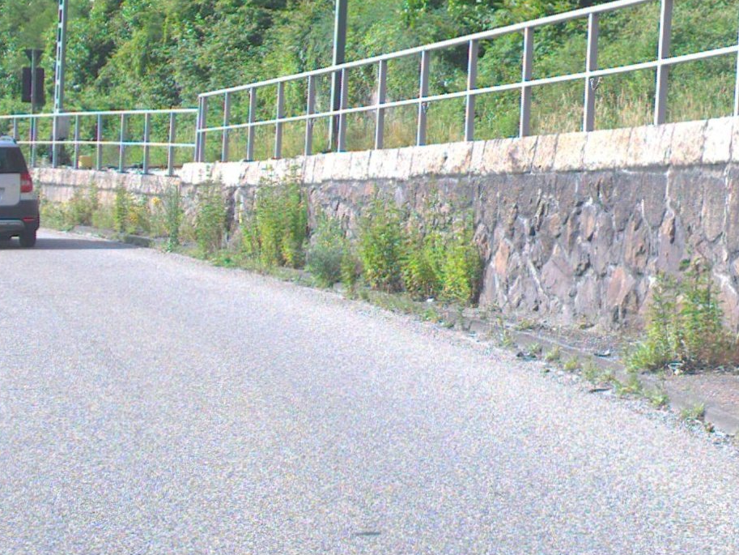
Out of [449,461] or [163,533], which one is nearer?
[163,533]

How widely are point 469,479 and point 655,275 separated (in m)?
7.93

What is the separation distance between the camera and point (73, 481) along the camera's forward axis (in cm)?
1340

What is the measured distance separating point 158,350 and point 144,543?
1037 cm

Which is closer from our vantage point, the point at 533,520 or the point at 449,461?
the point at 533,520

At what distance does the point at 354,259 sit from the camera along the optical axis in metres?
29.4

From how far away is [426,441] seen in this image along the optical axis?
14.8 meters

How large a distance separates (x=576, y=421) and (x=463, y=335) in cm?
709

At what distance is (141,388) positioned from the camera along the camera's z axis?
18273 millimetres

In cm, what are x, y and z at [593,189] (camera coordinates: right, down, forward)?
(183, -72, 2266)

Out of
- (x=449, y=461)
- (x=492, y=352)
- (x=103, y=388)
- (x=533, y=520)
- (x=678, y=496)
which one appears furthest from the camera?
(x=492, y=352)

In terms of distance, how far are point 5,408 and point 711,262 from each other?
5006 millimetres

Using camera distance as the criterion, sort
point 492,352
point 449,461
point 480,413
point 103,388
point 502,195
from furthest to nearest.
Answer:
point 502,195, point 492,352, point 103,388, point 480,413, point 449,461

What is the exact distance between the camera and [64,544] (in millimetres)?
11133

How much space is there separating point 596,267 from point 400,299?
449 cm

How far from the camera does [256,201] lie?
3824 centimetres

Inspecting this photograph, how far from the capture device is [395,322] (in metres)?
24.5

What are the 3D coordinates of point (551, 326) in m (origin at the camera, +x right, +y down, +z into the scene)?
(1.43, 0.38, 21.73)

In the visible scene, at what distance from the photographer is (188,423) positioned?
15.8 m

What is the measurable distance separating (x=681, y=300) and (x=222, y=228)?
19461 mm

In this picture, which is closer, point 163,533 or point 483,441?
point 163,533

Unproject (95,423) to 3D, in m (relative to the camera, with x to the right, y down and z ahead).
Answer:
(-1.58, 0.83, 16.10)

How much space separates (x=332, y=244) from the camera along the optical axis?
29069 mm
